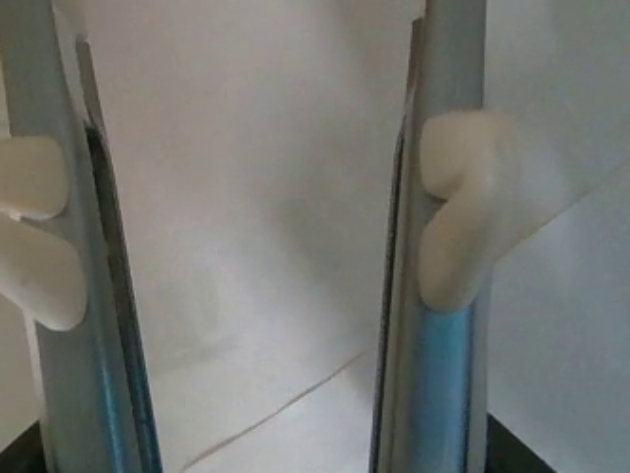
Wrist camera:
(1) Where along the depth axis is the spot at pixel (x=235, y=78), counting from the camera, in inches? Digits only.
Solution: 6.6
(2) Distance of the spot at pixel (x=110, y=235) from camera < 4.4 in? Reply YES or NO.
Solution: YES
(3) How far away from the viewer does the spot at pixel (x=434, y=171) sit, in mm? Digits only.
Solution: 78
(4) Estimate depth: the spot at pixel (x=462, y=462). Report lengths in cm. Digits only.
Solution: 7.5
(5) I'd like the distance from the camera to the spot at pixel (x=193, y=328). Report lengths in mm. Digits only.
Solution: 175
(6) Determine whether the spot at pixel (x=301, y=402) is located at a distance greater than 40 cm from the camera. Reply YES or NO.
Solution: NO
